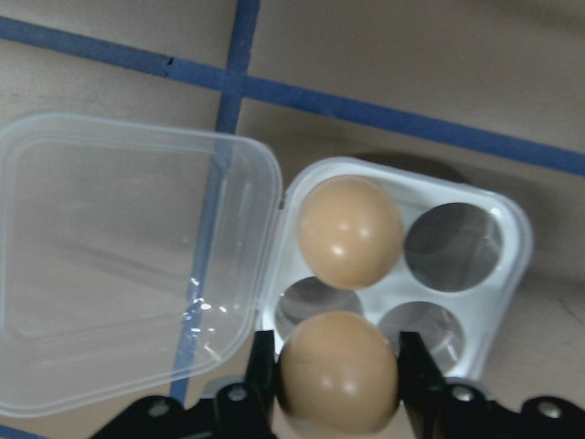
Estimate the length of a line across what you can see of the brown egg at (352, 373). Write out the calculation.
Real size ≈ 3.8 cm
Endpoints: (279, 373), (398, 373)
Apparent size = 398 - 279 = 119 px
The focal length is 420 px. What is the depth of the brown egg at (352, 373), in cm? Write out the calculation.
Distance from the camera = focal length · real size / apparent size = 420 · 3.8 / 119 = 13.4 cm
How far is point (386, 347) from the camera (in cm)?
13.6
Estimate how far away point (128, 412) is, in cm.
10.3
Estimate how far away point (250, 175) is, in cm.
22.0
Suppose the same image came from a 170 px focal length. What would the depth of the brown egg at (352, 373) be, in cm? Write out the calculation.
Distance from the camera = focal length · real size / apparent size = 170 · 3.8 / 119 = 5.4 cm
